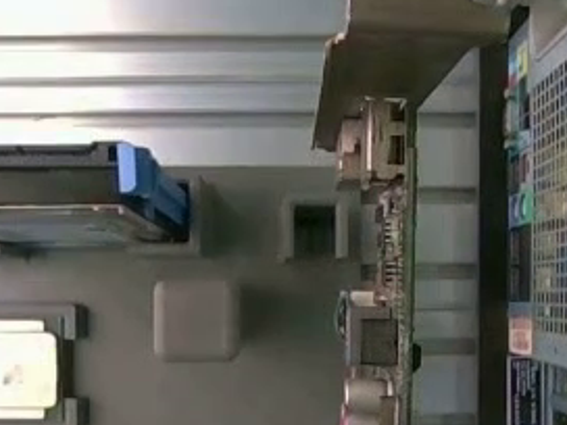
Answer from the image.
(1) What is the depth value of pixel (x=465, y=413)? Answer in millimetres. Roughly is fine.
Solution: 424 mm
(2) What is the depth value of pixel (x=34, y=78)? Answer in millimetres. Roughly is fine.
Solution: 448 mm
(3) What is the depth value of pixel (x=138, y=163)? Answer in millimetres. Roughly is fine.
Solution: 276 mm
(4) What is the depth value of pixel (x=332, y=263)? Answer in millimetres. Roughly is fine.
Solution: 429 mm
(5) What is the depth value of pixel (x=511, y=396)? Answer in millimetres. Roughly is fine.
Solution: 407 mm
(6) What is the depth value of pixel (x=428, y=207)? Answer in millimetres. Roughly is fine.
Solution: 436 mm
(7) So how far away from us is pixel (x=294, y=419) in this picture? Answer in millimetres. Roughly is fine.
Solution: 422 mm
